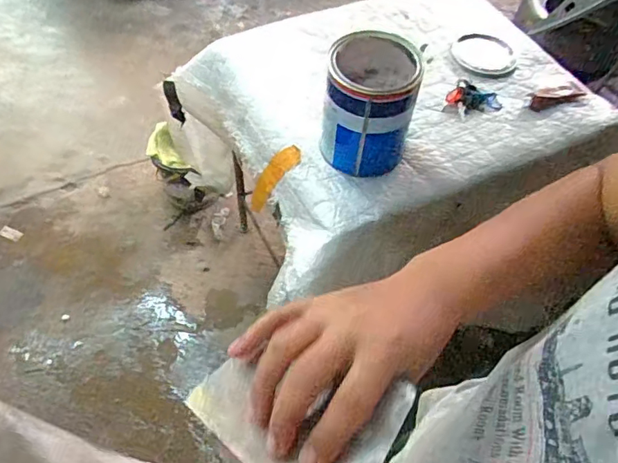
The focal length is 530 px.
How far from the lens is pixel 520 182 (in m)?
1.079

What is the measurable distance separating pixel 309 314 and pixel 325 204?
25.89 inches

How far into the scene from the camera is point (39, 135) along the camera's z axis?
204.9 centimetres

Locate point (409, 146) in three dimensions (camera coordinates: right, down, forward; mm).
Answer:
(205, -175, 1085)

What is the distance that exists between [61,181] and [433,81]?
1.414 meters

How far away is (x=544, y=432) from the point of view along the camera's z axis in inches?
13.25

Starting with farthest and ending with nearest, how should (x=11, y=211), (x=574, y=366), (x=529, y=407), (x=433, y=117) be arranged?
1. (x=11, y=211)
2. (x=433, y=117)
3. (x=529, y=407)
4. (x=574, y=366)

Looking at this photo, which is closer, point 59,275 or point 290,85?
point 290,85

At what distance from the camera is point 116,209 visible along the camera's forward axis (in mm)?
1885

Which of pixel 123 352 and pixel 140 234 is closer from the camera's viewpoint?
pixel 123 352

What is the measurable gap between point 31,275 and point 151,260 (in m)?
0.383

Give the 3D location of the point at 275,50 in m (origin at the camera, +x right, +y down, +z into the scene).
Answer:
(-0.079, -0.428, 1.257)

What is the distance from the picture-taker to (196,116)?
1.377m

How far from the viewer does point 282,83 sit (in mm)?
1196

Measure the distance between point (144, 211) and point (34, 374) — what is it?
65.9 centimetres

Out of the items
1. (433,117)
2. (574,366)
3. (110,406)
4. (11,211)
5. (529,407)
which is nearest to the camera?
(574,366)

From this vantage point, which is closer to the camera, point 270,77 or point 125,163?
point 270,77

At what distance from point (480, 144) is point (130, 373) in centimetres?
113.4

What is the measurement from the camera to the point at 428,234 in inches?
40.81

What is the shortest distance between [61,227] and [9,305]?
323mm

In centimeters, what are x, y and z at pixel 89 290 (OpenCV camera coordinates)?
(-70.0, 18.9, 166.4)

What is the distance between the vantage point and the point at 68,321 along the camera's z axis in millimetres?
1583

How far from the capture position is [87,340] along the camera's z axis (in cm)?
155.2
